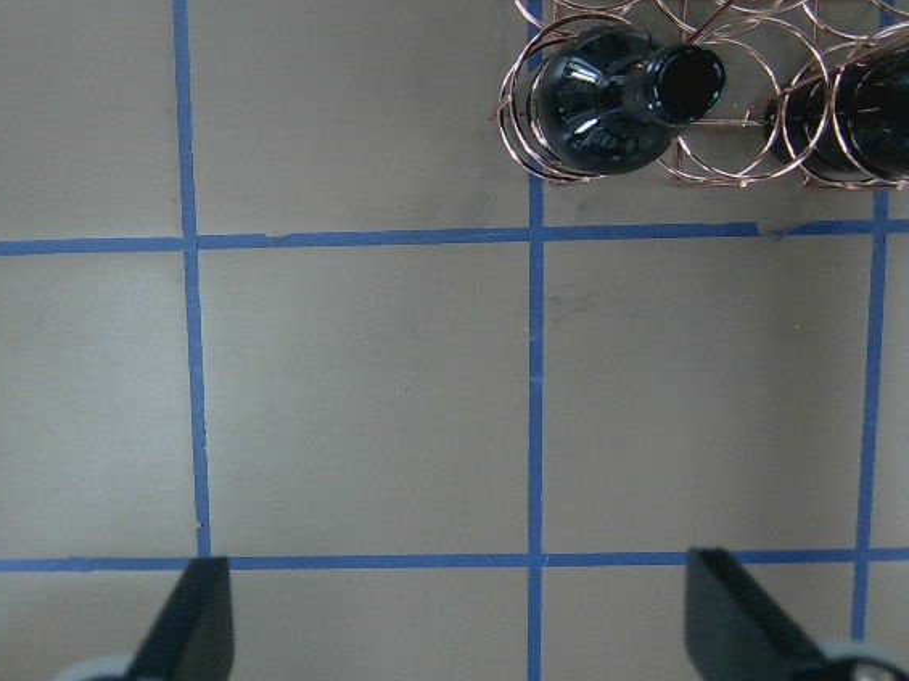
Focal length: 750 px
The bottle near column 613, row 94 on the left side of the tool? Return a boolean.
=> false
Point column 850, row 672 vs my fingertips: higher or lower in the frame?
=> lower
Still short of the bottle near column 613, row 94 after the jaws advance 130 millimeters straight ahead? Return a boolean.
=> true
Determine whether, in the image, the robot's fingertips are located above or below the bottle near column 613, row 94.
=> below
